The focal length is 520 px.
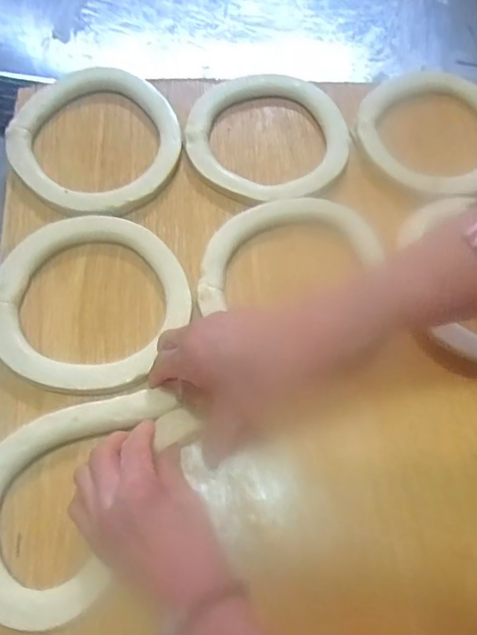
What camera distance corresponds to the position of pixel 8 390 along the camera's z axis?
0.424 metres

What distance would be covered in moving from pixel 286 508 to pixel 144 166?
13.95 inches

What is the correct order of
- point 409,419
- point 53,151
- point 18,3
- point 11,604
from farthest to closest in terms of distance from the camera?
point 18,3 → point 53,151 → point 409,419 → point 11,604

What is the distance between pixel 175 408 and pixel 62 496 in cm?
10.7

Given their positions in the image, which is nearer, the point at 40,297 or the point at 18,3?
the point at 40,297

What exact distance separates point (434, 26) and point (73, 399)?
2.140ft

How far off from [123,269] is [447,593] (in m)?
0.370

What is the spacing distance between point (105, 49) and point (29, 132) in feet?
0.706

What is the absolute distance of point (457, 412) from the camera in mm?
416

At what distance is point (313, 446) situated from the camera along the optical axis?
16.03 inches

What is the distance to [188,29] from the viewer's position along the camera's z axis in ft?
2.213

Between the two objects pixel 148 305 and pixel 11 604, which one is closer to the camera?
pixel 11 604

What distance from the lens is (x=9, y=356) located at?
1.380 ft

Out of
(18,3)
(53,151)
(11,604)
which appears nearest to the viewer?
(11,604)

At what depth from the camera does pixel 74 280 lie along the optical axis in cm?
47.6

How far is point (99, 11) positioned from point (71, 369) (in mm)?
519

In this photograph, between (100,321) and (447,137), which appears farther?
(447,137)

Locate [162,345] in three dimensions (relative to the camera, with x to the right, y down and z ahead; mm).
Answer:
(-58, 21, 394)

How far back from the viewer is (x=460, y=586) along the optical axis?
1.195 feet

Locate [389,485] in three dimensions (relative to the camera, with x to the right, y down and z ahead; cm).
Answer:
(11.7, 13.0, 39.7)

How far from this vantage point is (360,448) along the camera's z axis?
0.407 metres

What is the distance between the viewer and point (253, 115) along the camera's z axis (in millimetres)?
568

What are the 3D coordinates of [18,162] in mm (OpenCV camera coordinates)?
(-216, -152, 510)
